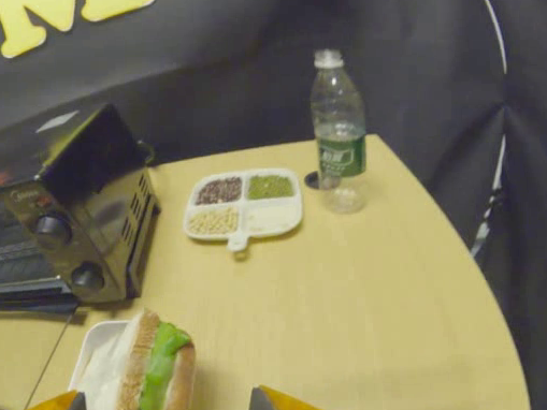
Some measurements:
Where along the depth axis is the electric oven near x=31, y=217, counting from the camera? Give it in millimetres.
About 249 mm

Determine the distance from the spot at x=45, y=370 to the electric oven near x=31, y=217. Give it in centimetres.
About 19.5 cm

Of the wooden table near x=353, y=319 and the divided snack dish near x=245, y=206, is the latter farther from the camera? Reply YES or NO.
YES

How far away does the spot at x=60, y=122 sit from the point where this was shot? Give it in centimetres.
About 36.8 cm

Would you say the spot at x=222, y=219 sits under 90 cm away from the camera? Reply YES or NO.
YES

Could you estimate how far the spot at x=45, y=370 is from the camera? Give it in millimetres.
About 265 mm

